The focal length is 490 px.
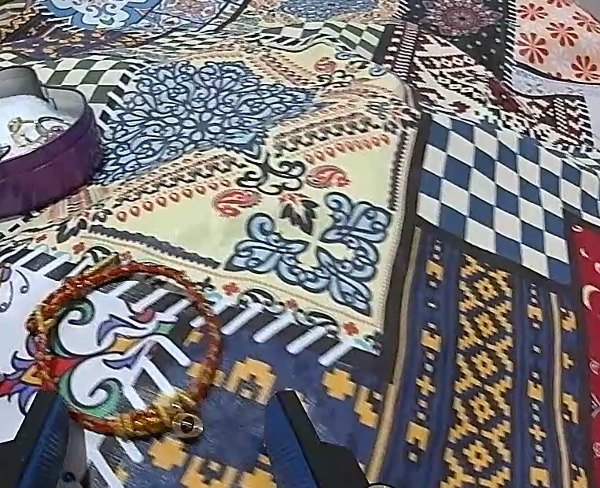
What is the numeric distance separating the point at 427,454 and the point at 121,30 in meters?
0.441

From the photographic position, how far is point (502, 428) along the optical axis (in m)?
0.146

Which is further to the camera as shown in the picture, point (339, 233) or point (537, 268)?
point (537, 268)

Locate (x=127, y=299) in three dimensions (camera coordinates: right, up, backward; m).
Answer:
(-0.054, -0.017, -0.146)

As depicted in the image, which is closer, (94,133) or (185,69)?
(94,133)

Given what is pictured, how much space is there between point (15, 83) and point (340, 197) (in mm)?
208

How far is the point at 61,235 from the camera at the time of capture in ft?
0.526

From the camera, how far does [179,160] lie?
0.200 meters

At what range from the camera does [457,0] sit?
22.12 inches

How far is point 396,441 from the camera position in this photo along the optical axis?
12.8cm

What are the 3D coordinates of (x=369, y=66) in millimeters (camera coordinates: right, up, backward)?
(48, 108, -287)

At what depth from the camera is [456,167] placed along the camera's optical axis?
0.223m

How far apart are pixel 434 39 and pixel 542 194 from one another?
0.751 ft

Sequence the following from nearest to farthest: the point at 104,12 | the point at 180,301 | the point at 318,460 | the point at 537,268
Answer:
the point at 318,460, the point at 180,301, the point at 537,268, the point at 104,12

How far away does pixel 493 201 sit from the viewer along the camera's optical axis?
22.1 cm

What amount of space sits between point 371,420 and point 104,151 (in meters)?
0.198

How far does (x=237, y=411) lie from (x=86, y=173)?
0.159 m

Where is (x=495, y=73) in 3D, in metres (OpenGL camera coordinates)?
(0.227, 0.186, -0.488)

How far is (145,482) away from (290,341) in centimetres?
5.8

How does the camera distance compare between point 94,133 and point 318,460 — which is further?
point 94,133

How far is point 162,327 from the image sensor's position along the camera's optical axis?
14.1 cm

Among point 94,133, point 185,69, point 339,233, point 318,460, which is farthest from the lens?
point 185,69

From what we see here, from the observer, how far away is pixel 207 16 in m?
0.487
